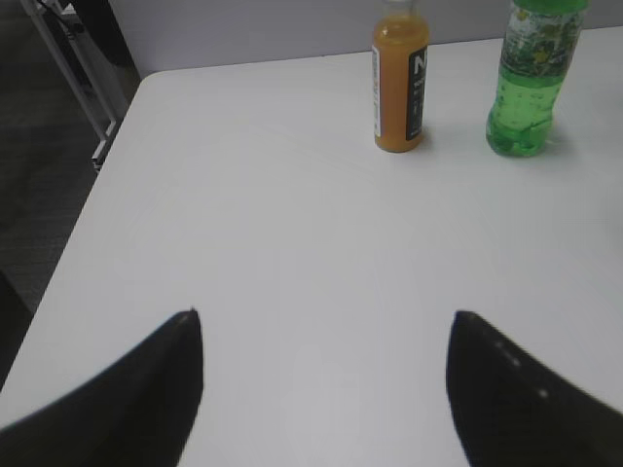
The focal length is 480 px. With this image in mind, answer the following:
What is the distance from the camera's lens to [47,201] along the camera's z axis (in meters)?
1.530

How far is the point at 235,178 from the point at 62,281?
182mm

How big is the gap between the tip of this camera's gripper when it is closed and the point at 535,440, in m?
0.055

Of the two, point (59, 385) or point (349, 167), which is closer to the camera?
point (59, 385)

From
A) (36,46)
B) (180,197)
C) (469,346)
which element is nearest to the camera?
(469,346)

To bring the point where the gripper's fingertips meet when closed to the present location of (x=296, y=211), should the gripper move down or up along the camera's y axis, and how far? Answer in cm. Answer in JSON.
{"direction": "up", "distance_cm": 4.0}

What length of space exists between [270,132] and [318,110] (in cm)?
6.7

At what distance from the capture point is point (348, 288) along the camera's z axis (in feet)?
1.283

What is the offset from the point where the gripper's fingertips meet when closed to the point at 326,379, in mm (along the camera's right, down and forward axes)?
(6, 81, 220)

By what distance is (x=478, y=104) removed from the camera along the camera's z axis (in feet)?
1.793

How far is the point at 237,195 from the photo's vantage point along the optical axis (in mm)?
474

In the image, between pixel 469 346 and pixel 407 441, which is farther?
pixel 407 441

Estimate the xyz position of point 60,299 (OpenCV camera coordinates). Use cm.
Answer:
(-21.3, 6.7, 40.4)

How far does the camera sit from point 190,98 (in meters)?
0.594

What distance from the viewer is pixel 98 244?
443 millimetres

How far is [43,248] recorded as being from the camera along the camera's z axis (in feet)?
4.584

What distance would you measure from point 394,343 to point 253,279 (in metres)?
0.128

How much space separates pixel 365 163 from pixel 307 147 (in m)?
0.069

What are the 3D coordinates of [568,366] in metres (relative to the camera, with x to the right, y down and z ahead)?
(0.176, 0.102, 0.336)

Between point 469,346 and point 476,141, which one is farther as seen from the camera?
point 476,141

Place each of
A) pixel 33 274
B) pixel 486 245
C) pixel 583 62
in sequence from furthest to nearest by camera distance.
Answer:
pixel 33 274 > pixel 583 62 > pixel 486 245

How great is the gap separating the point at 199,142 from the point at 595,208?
0.401m

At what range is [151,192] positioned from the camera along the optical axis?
0.485m

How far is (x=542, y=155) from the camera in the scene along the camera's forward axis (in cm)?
48.1

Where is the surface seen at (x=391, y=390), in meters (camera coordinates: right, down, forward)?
(0.053, 0.118, 0.332)

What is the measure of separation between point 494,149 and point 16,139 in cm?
182.6

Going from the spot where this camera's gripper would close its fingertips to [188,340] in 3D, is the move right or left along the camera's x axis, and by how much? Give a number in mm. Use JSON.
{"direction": "left", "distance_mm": 30}
